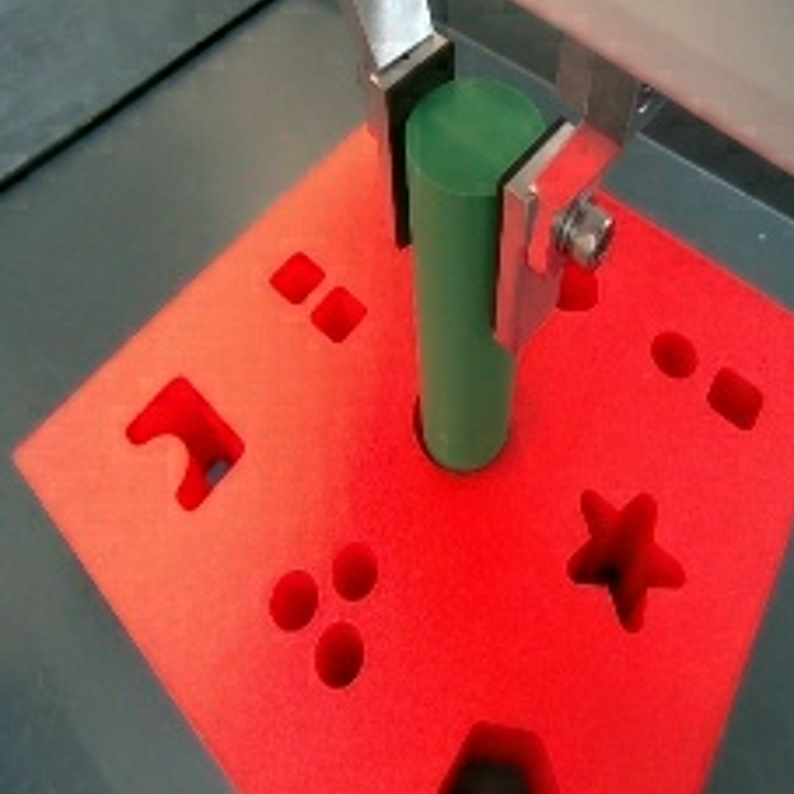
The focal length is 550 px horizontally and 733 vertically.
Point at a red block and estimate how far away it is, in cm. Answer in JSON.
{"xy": [348, 620], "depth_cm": 16.8}
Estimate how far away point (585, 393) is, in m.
0.205
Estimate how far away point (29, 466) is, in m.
0.191
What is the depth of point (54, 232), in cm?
31.1
